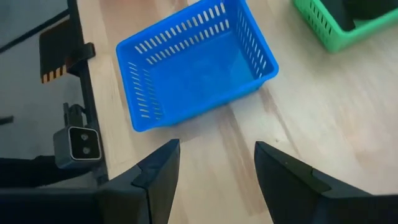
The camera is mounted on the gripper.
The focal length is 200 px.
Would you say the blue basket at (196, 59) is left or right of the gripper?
left

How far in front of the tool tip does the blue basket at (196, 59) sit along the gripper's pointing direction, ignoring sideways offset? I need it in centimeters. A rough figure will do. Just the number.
18

